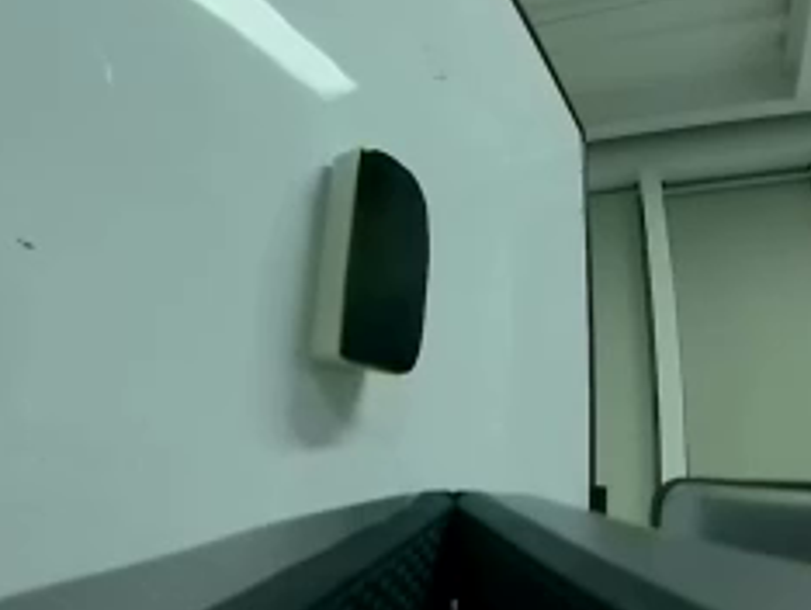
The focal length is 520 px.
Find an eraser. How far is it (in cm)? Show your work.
Pixel: (376, 261)
Edges: (358, 369), (380, 152)
Span in pixels = √((380 − 358)² + (369 − 152)²) = 218 px
Real span ≈ 10.9 cm
Distance from the camera = focal length × real span / span in pixels = 520 × 10.9 / 218 = 26.0 cm
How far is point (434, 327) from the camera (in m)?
0.336
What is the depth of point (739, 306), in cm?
188.9
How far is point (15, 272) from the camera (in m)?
0.127
